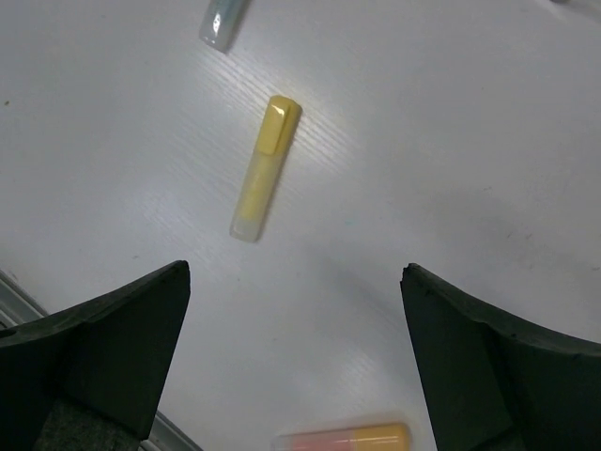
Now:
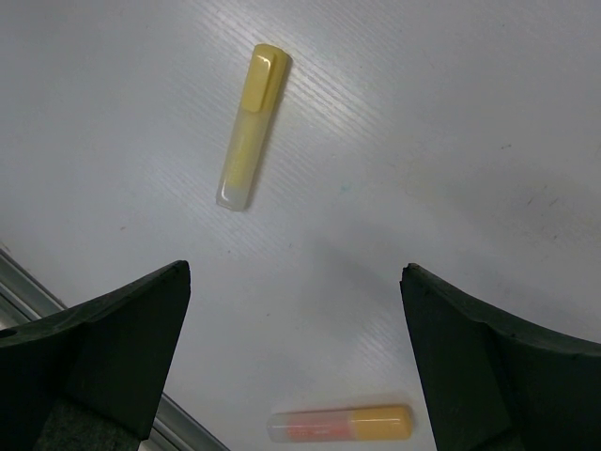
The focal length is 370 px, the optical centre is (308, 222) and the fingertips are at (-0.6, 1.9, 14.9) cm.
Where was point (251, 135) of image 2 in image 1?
[264, 174]
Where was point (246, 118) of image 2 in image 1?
[261, 159]
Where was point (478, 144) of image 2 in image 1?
[463, 186]
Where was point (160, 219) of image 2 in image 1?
[173, 249]
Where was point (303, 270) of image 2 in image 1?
[308, 295]
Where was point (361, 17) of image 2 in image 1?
[363, 77]
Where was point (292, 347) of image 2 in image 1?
[295, 368]
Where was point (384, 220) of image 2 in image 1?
[382, 249]
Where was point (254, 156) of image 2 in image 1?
[266, 192]
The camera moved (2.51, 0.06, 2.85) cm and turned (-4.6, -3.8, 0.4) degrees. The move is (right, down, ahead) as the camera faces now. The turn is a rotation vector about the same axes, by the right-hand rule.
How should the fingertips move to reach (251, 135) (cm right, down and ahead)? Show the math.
Same point in image 1: (264, 174)
Lens distortion: small
Corrected for the turn = (264, 174) rotated by (4.6, 3.8, -0.4) degrees = (288, 144)
Disparity in x = 288 − 251 = 37 px
Pixels from centre = 288 − 308 = -20 px
Depth = (focal length × move right − pixels from centre × move ahead) ÷ disparity = (370 × 2.51 − (-20) × 2.85) ÷ 37 = (928.7 − (-57)) ÷ 37 = 985.7 ÷ 37 = 26.6 cm
Right of the camera = (x − centre x) × depth ÷ focal length = (251 − 308) × 26.6 ÷ 370 = -4.1 cm
Down from the camera = (y − centre y) × depth ÷ focal length = (135 − 222) × 26.6 ÷ 370 = -6.3 cm
From the fingertips = (right, down, depth) − fingertips = (-4.1, -6.3, 26.6) − (-0.6, 1.9, 14.9) = (-3.5, -8.2, 11.7) cm
Between the fingers? no
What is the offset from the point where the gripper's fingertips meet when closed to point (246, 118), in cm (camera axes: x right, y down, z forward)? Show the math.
Same point in image 1: (261, 159)
Lens distortion: small
Corrected for the turn = (261, 159) rotated by (4.6, 3.8, -0.4) degrees = (285, 129)
Disparity in x = 285 − 246 = 39 px
Pixels from centre = 285 − 308 = -23 px
Depth = (focal length × move right − pixels from centre × move ahead) ÷ disparity = (370 × 2.51 − (-23) × 2.85) ÷ 39 = (928.7 − (-65.55)) ÷ 39 = 994.25 ÷ 39 = 25.5 cm
Right of the camera = (x − centre x) × depth ÷ focal length = (246 − 308) × 25.5 ÷ 370 = -4.3 cm
Down from the camera = (y − centre y) × depth ÷ focal length = (118 − 222) × 25.5 ÷ 370 = -7.2 cm
From the fingertips = (right, down, depth) − fingertips = (-4.3, -7.2, 25.5) − (-0.6, 1.9, 14.9) = (-3.7, -9.1, 10.6) cm
Between the fingers? no
